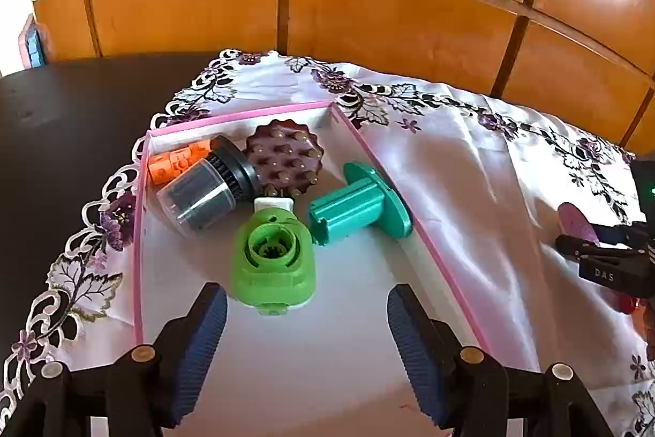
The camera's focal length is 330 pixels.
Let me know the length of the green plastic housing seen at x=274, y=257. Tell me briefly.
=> It measures roughly 0.067 metres.
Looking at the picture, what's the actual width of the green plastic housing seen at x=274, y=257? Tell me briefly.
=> 0.048 metres
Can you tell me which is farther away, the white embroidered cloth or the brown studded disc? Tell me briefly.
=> The white embroidered cloth.
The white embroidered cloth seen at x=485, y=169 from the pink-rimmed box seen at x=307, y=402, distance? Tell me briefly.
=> My estimate is 0.289 metres.
